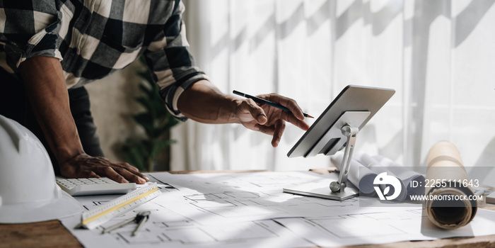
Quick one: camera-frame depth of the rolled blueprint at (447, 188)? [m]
About 1.20 metres
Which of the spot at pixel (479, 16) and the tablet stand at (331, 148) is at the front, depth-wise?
The tablet stand at (331, 148)
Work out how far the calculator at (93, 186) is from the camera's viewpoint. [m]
About 1.36 metres
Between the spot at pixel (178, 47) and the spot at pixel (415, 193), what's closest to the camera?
The spot at pixel (415, 193)
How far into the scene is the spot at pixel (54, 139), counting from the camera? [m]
About 1.54 metres
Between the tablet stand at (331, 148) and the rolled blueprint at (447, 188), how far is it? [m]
About 0.39 metres
